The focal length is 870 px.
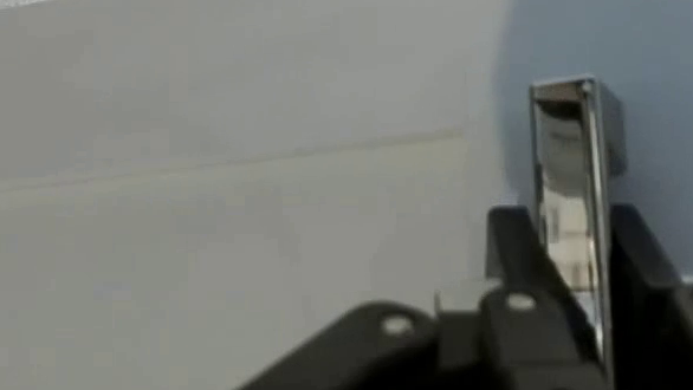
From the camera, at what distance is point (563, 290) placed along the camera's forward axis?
138mm

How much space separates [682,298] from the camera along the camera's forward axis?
125mm

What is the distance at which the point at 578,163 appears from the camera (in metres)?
0.16

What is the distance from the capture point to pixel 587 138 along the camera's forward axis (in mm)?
159

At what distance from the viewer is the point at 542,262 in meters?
0.14

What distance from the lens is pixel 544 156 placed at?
162mm

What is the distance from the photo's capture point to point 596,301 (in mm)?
150

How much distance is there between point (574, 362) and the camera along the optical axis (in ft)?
0.34

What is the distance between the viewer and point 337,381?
0.11 metres
